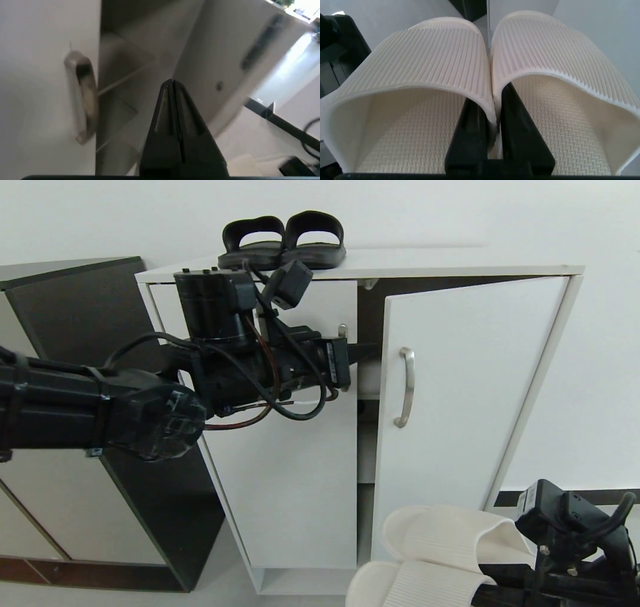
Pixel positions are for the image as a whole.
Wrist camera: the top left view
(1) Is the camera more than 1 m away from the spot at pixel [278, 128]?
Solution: no
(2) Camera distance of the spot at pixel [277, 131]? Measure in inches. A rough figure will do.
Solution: 26 in
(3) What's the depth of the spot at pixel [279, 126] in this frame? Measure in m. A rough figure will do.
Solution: 0.69 m
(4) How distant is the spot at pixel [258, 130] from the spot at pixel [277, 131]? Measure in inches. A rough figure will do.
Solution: 3 in
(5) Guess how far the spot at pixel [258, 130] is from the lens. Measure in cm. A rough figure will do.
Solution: 68 cm
